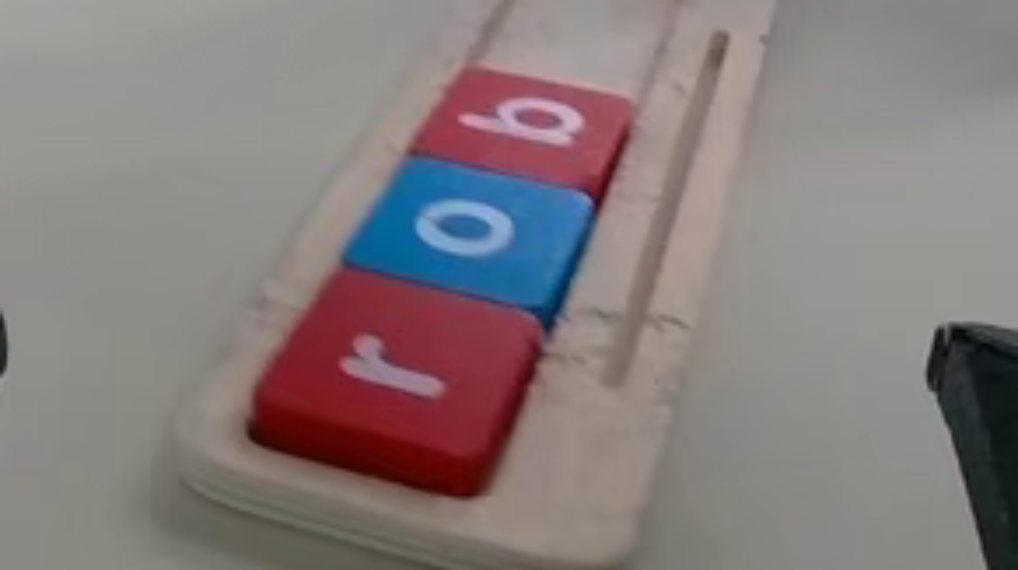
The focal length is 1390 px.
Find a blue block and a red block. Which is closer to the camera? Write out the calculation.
Blue block: pixel (456, 229), depth: about 22.1 cm
Red block: pixel (400, 379), depth: about 19.1 cm
Depths: 19.1 < 22.1
Closer: red block
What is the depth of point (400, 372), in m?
0.192
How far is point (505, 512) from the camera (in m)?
0.181
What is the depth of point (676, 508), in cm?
19.3
